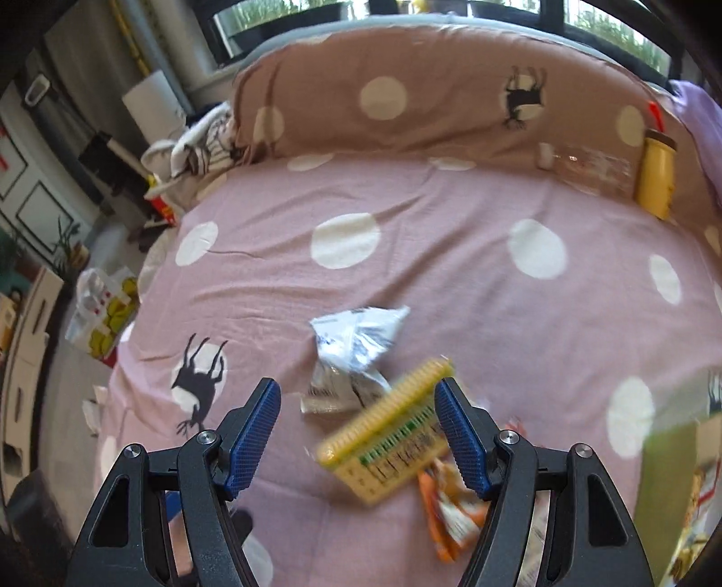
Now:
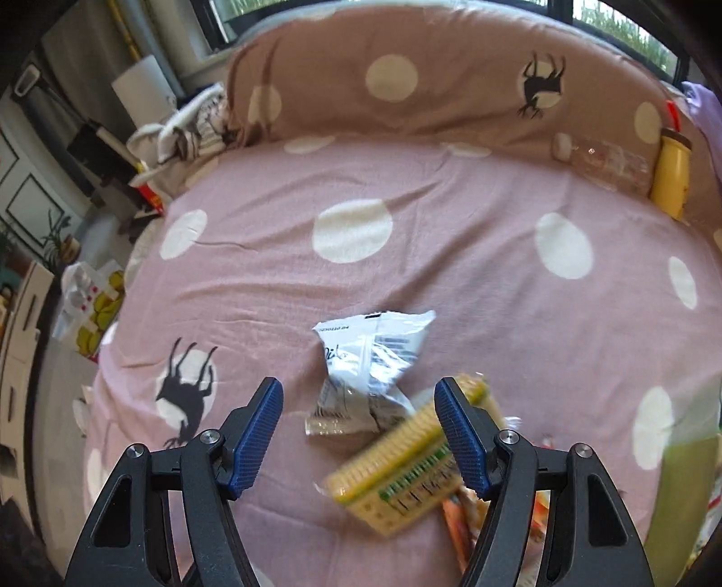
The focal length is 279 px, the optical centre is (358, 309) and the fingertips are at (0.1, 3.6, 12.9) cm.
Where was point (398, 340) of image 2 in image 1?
[376, 329]
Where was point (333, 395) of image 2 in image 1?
[322, 374]
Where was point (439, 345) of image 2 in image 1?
[416, 337]
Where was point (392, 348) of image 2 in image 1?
[371, 336]
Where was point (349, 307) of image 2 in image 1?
[340, 305]
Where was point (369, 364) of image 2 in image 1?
[351, 348]
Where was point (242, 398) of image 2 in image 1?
[247, 386]
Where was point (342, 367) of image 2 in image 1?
[330, 351]
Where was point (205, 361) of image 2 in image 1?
[216, 353]
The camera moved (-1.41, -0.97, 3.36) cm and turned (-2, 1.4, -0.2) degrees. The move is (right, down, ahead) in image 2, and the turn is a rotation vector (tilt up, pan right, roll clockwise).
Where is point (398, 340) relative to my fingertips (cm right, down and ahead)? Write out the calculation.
Match in image 1: (376, 329)
Lens distortion: small
With the camera's turn undone = (376, 329) rotated by (2, -1.4, 0.2) degrees = (369, 319)
Parallax in x = 369 - 398 = -29 px
Pixels from centre = 369 - 358 = 11 px
Depth = (focal length * move right - pixels from centre * move ahead) / parallax = (279 * (-1.41) - 11 * 3.36) / (-29) = (-393.39 - 36.96) / (-29) = -430.35 / (-29) = 14.8 cm
Right of the camera = (x - centre x) * depth / focal length = (398 - 358) * 14.8 / 279 = 2.1 cm
Down from the camera = (y - centre y) * depth / focal length = (340 - 309) * 14.8 / 279 = 1.6 cm
From the fingertips = (right, down, depth) - fingertips = (2.1, 1.6, 14.8) - (0.1, 3.6, 12.9) = (2.0, -2.0, 1.9) cm
Between the fingers? no
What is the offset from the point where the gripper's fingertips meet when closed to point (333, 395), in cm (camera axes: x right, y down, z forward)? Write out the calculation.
Match in image 1: (322, 374)
Lens distortion: small
With the camera's turn undone = (322, 374) rotated by (2, -1.4, 0.2) degrees = (315, 364)
Parallax in y = 364 - 395 = -31 px
Pixels from centre = 364 - 309 = 55 px
Depth = (focal length * move down - pixels from centre * move ahead) / parallax = (279 * (-0.97) - 55 * 3.36) / (-31) = (-270.63 - 184.8) / (-31) = -455.43 / (-31) = 14.7 cm
Right of the camera ~ -1.4 cm
Down from the camera ~ 4.7 cm
From the fingertips = (right, down, depth) - fingertips = (-1.4, 4.7, 14.7) - (0.1, 3.6, 12.9) = (-1.5, 1.1, 1.8) cm
Between the fingers? maybe
